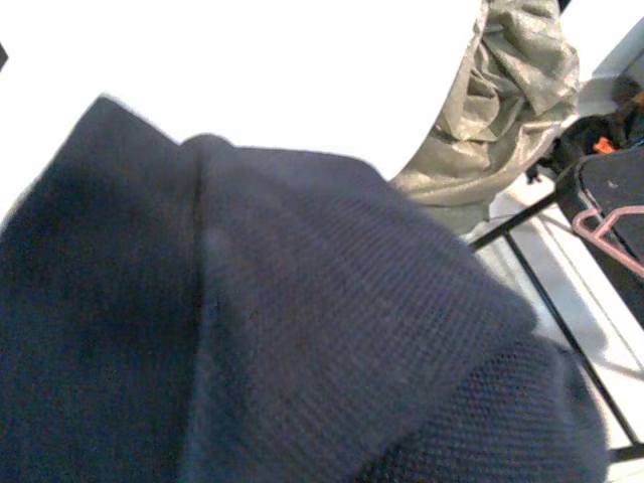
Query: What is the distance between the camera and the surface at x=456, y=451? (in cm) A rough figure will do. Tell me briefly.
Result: Approximately 6 cm.
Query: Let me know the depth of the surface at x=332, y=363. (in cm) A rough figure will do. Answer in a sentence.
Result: The depth is 7 cm.
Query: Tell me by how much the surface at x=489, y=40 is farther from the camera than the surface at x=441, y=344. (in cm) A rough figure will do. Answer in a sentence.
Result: Depth difference is 57 cm.
